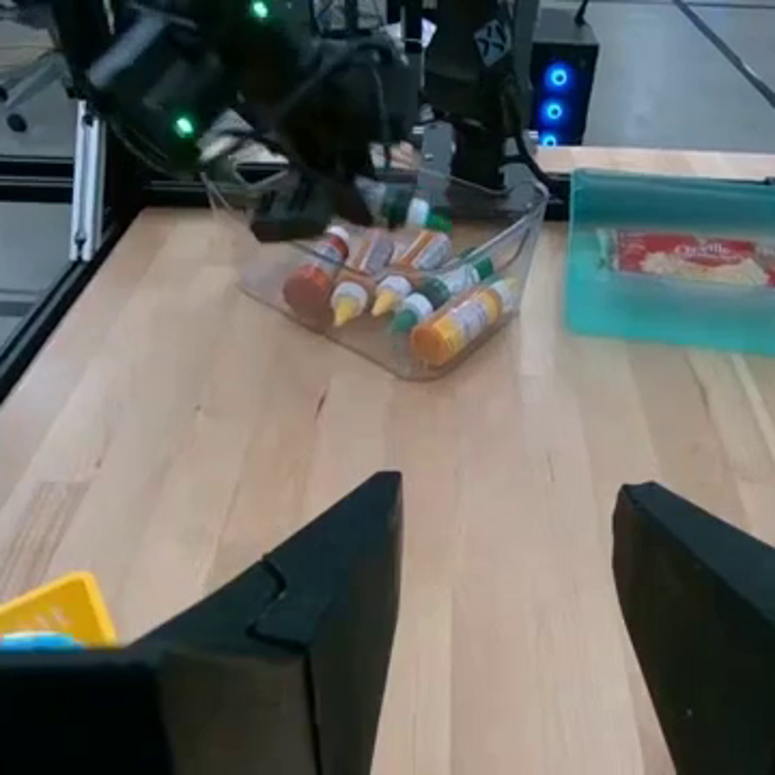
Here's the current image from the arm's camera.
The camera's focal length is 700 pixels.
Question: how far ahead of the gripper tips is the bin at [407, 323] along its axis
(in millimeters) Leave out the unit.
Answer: 419

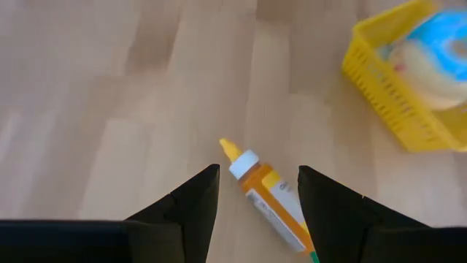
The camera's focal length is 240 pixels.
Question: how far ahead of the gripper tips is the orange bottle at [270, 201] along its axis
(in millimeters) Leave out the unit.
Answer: 68

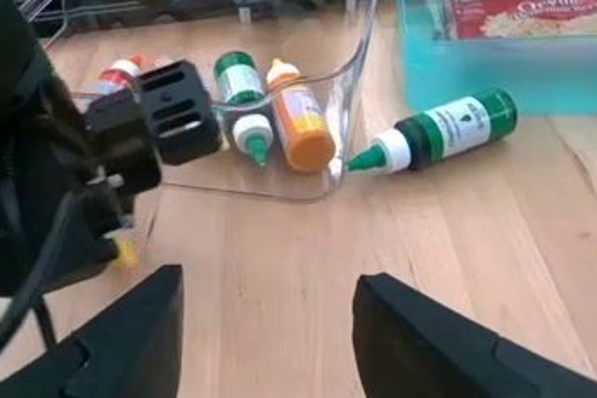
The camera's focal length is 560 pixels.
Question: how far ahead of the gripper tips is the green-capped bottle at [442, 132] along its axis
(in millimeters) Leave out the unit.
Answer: 266

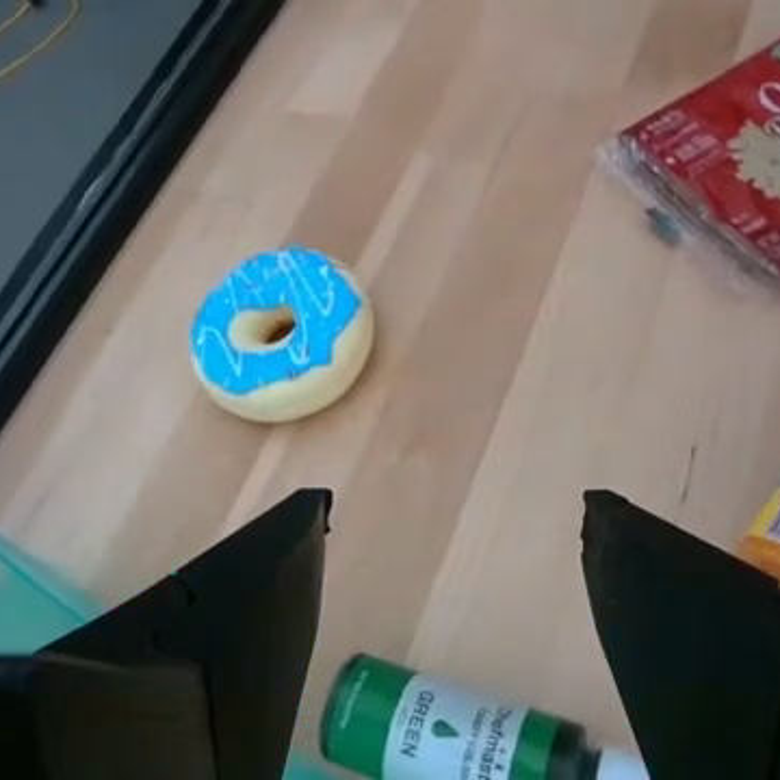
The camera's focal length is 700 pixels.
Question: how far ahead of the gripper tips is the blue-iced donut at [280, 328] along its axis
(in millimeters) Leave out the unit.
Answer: 212

